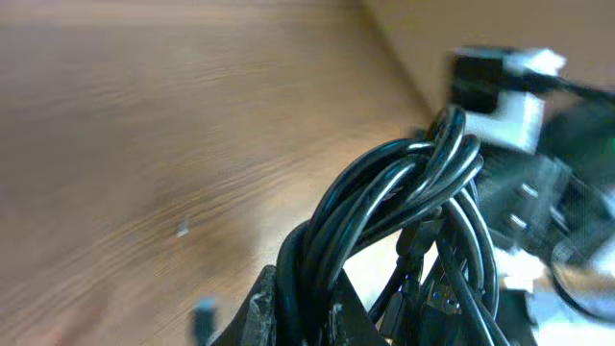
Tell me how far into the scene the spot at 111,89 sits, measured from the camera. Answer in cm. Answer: about 35.3 centimeters
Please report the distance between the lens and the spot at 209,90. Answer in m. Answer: about 0.441 meters
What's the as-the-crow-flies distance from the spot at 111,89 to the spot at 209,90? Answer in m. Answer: about 0.124 meters
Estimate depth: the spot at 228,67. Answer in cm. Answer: about 48.0 centimeters
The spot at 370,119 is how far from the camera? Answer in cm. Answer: about 69.1 centimeters
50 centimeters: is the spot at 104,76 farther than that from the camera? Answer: no
